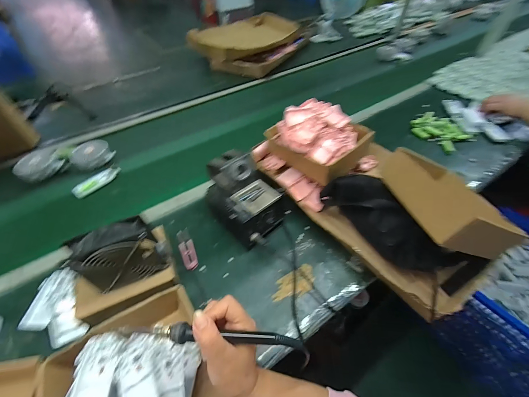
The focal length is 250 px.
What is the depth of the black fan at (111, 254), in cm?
41.7
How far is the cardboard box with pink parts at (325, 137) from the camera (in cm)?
65.6
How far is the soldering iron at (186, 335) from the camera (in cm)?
28.0
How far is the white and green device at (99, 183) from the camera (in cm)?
68.7
